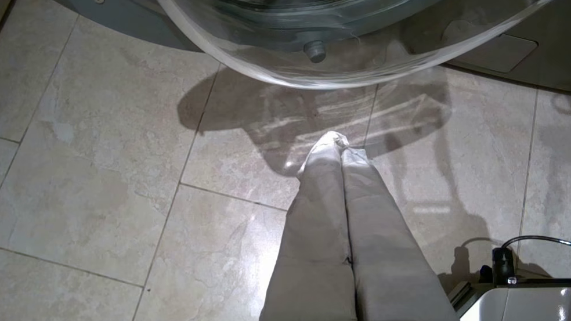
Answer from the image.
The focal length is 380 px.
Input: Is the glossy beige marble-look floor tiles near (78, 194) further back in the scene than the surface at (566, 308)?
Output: yes
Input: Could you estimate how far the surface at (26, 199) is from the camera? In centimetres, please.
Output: The surface at (26, 199) sits about 80.8 centimetres away.
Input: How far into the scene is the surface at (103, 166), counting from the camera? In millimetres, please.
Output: Close to 816 millimetres.
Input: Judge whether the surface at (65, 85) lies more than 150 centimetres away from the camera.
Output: no
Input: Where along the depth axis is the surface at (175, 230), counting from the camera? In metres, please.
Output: Roughly 0.772 metres.
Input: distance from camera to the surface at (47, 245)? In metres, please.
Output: The camera is 0.781 metres from the surface at (47, 245).
